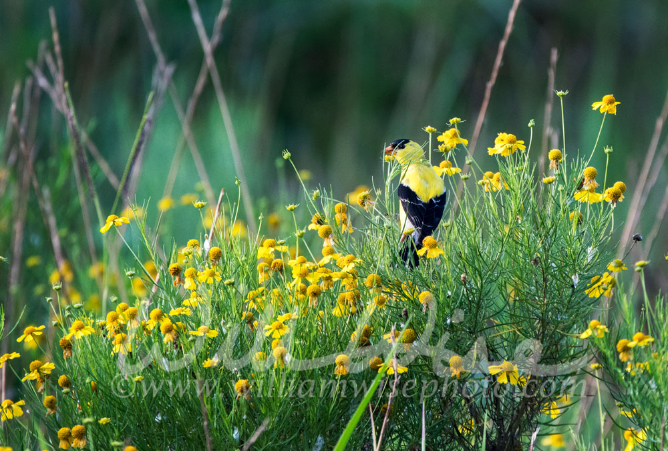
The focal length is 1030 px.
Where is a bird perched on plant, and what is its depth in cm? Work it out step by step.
Pixel: (417, 197)
Endpoints: (413, 141), (417, 265)
Span in the image = √((417 - 413)² + (265 - 141)²) = 124 px
Actual span ≈ 12.0 cm
Depth = focal length × actual span / span in the image = 1030 × 12.0 / 124 = 99.7 cm
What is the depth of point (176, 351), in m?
0.819
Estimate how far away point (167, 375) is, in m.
0.805
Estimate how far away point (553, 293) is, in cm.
84.9
